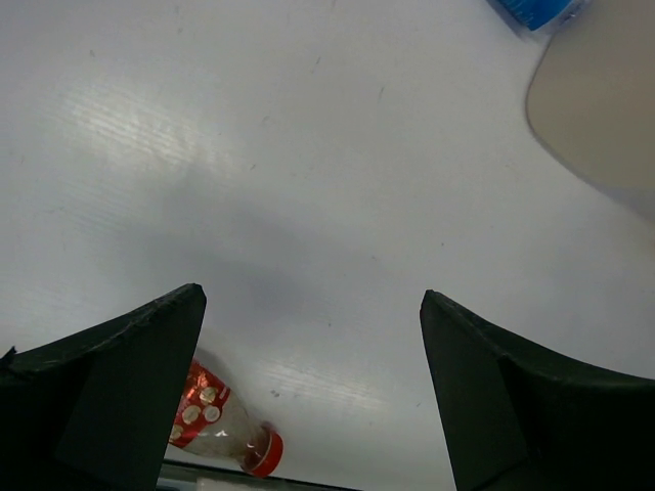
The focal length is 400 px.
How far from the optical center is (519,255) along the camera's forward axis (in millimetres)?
452

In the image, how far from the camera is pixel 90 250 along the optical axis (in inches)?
12.18

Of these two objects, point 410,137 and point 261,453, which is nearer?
point 261,453

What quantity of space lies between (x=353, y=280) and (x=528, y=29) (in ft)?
1.02

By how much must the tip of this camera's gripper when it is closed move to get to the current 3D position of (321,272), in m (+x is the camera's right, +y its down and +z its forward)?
(0.001, 0.005, 0.227)

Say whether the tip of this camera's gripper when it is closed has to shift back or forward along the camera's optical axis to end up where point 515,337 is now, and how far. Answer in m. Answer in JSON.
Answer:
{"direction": "back", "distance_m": 0.051}

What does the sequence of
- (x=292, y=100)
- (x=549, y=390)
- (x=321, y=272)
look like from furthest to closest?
(x=321, y=272), (x=292, y=100), (x=549, y=390)

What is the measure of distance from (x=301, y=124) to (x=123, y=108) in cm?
13.9

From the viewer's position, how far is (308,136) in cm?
34.9

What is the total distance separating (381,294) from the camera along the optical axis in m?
0.40

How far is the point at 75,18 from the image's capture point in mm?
280

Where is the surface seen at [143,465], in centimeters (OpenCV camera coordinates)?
(-4.8, 5.6, 10.3)

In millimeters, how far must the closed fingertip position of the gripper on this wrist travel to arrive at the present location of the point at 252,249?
211

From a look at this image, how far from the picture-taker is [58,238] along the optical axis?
0.988 ft

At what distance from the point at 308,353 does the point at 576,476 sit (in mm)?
337

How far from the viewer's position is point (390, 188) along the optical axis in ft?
1.26

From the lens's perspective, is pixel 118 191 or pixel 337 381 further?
pixel 337 381

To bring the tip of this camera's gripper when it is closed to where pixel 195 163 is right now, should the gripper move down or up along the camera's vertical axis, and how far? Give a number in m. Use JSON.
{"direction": "up", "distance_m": 0.086}

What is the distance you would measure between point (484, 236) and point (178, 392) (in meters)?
0.38

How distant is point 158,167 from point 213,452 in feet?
0.77

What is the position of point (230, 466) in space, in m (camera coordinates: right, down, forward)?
(-0.092, 0.208, 0.380)

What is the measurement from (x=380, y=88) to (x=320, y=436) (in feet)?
1.13

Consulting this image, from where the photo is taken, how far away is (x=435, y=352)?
0.424ft

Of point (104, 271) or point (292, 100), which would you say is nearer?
point (104, 271)

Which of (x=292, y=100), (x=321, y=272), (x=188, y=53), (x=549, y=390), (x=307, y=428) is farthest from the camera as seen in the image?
(x=307, y=428)

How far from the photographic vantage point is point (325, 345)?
0.39 m

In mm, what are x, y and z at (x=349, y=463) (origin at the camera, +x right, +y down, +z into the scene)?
(23, 229, 426)
